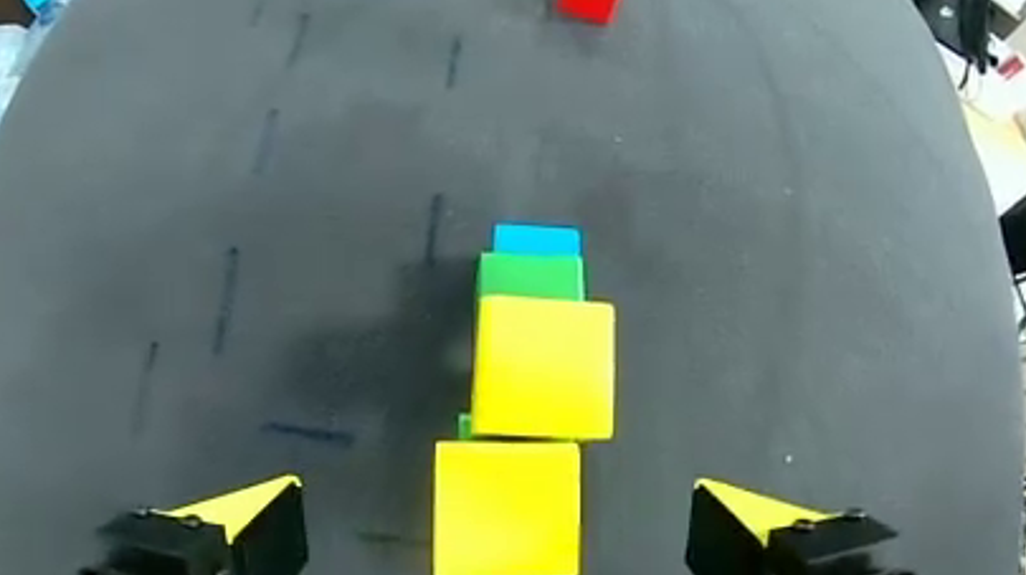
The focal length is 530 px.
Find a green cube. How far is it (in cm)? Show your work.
Location: (507, 274)
Edge pixels: (479, 275), (583, 278)
Size in the image = sqrt((583 - 479)^2 + (278 - 275)^2) = 104 px
Physical size ≈ 3.0 cm
Depth = focal length * physical size / size in the image = 530 * 3.0 / 104 = 15.3 cm
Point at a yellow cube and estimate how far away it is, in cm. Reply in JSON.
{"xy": [507, 497], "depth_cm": 10.5}
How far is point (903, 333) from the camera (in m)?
0.22
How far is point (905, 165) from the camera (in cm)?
25.3
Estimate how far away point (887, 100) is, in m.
0.27
